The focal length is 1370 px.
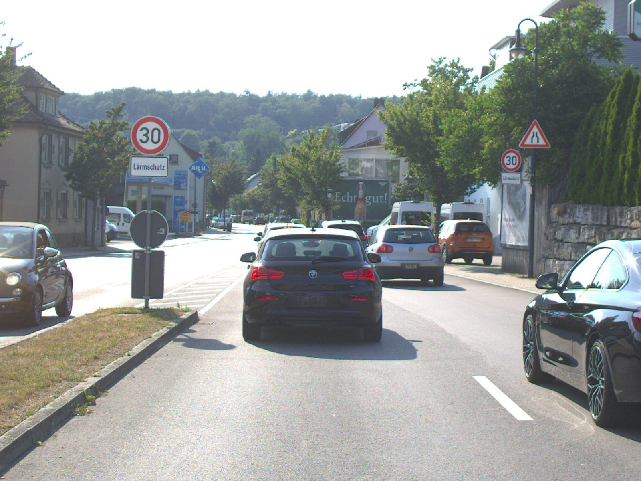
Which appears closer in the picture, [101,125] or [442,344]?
[442,344]

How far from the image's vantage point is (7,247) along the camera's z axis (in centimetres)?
2049

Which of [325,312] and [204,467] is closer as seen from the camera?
[204,467]

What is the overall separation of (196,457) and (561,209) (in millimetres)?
28900

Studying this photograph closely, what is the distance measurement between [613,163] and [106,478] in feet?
88.6

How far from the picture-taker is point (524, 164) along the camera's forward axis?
121 ft

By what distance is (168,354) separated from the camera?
1565 cm

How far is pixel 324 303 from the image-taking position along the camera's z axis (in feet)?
53.8

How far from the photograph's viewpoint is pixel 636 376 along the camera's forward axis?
9.06 m

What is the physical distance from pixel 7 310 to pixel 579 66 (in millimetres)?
22230

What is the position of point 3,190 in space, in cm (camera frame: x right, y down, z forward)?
(-1474, -231, 6375)

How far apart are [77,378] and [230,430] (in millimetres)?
2374

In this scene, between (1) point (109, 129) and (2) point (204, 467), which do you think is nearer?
(2) point (204, 467)

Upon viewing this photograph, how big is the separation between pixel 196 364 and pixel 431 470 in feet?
21.2

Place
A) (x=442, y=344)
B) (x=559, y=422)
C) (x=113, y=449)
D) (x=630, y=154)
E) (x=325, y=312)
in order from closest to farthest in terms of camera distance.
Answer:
(x=113, y=449), (x=559, y=422), (x=325, y=312), (x=442, y=344), (x=630, y=154)

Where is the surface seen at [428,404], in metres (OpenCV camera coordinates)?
(0.92, 1.39, 11.76)

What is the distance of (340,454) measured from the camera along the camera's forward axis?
29.6 feet

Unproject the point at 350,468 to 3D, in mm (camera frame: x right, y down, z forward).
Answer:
(188, 1398, 8464)

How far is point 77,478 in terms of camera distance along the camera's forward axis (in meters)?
8.11

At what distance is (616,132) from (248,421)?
80.8 ft

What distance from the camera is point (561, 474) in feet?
27.6

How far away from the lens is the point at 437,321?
21497mm

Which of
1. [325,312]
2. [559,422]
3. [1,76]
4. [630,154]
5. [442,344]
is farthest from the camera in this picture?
[1,76]
